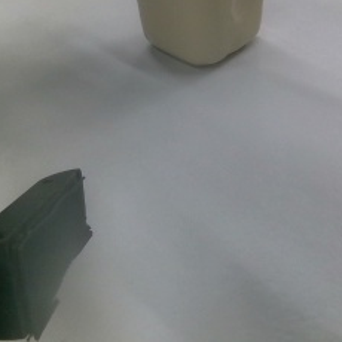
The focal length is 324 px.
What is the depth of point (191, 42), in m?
0.235
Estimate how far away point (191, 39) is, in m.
0.233
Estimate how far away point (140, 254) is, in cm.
15.9
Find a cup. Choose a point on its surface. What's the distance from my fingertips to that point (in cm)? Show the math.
Where the fingertips would meet: at (215, 181), depth ≈ 11.2 cm
Cup: at (201, 23), depth ≈ 22.1 cm
Forward = object depth - fingertip depth = 22.1 - 11.2 = 10.9 cm
Right of the fingertips ≈ -0.1 cm
Down from the fingertips ≈ -10.3 cm
Straight-line distance = √(forward² + right² + down²) = √(10.9² + (-0.1)² + (-10.3)²) = 15.0 cm
